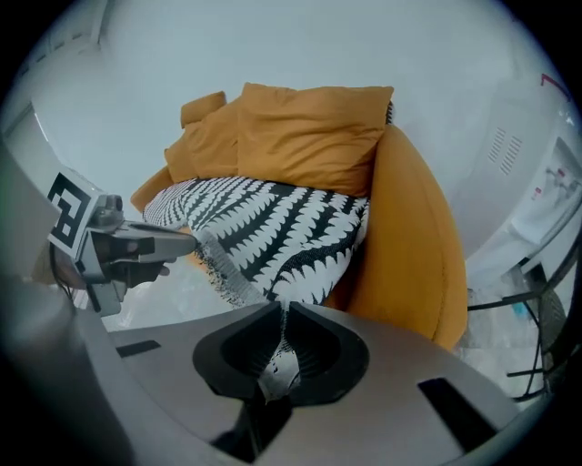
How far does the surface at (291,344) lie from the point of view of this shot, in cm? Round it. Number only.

9

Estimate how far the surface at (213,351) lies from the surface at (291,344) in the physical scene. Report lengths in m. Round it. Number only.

0.07

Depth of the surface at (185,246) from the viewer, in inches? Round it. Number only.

6

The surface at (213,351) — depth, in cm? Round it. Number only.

4

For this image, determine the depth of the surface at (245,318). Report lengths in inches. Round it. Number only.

3

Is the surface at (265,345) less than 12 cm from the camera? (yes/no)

Yes

